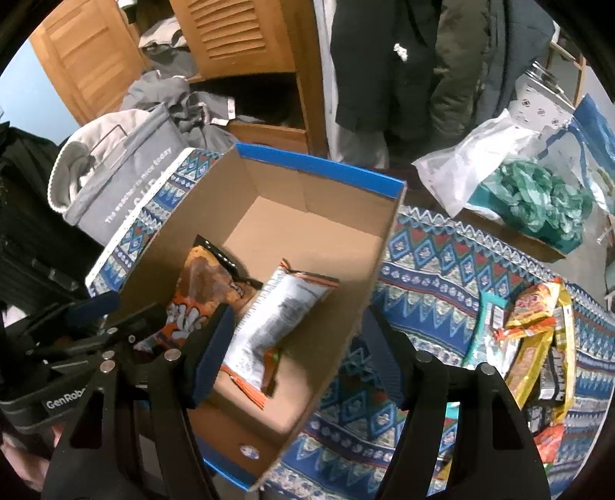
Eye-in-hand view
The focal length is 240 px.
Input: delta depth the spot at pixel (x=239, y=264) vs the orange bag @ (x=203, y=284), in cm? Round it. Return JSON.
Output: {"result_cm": 8}
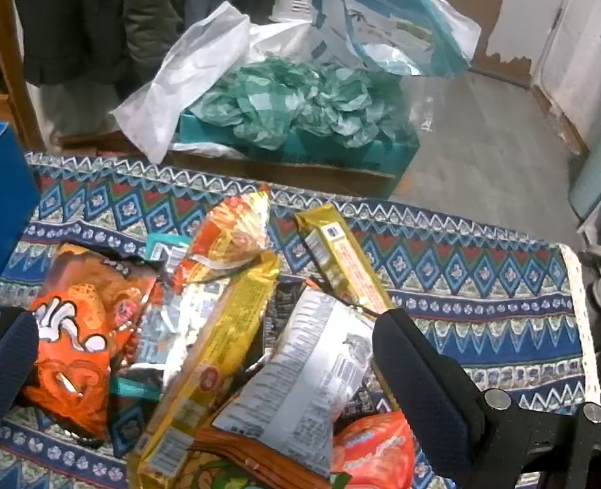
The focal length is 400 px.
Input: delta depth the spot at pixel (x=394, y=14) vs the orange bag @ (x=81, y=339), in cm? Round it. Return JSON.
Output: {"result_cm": 16}
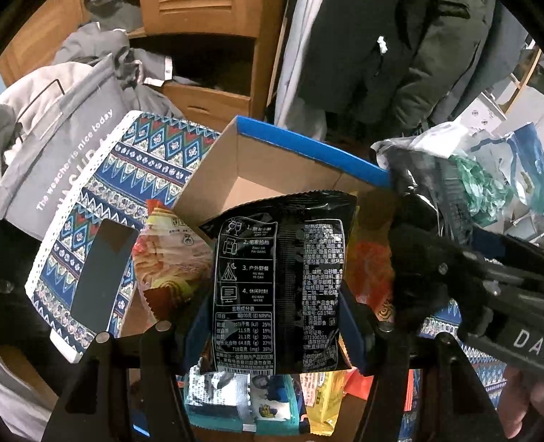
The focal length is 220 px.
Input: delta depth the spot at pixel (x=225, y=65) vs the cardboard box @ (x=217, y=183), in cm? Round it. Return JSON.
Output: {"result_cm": 35}
